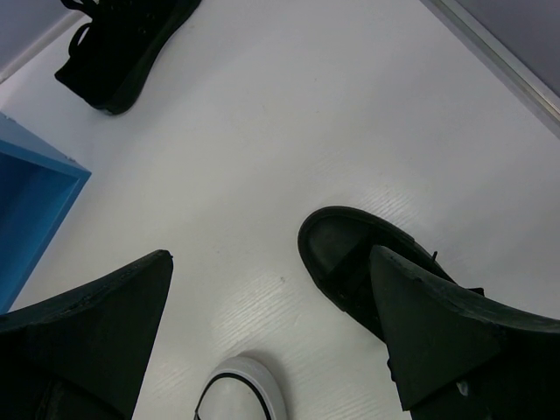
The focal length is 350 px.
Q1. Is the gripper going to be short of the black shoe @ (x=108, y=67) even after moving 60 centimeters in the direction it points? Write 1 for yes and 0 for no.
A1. 0

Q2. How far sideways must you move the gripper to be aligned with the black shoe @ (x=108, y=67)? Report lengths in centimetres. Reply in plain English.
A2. 19.2 centimeters left, approximately.

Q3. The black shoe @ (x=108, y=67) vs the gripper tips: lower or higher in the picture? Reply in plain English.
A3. The black shoe @ (x=108, y=67) is higher in the picture.

